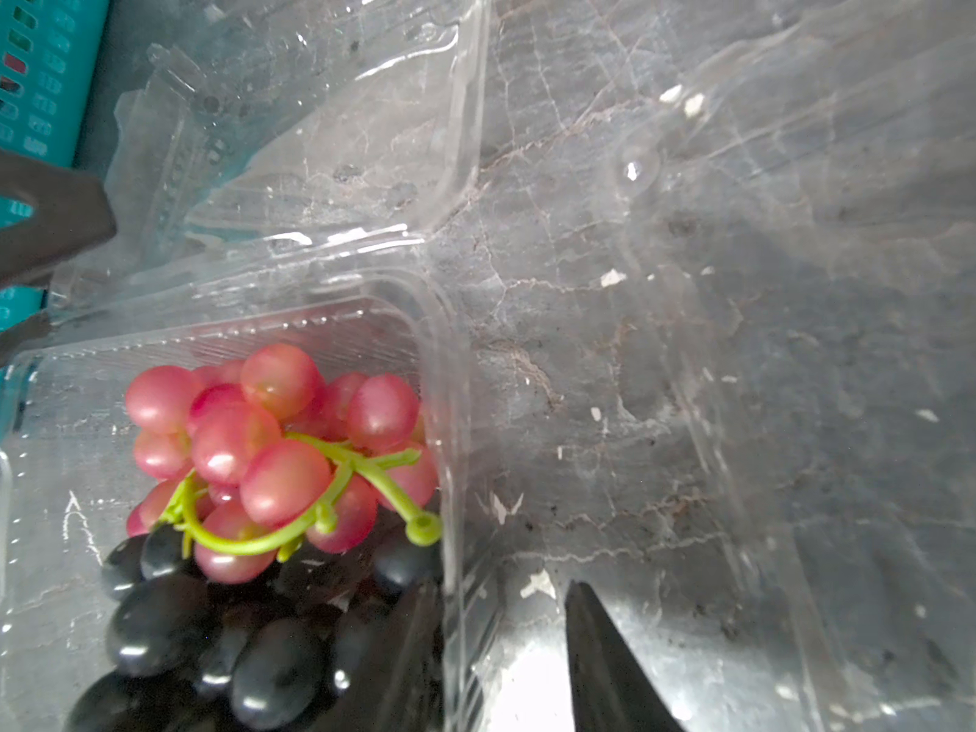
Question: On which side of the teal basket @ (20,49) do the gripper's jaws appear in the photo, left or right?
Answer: right

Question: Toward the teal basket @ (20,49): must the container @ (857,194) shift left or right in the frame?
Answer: left

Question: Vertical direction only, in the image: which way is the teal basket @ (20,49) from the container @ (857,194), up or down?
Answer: up

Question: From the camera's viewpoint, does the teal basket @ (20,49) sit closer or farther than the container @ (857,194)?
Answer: farther

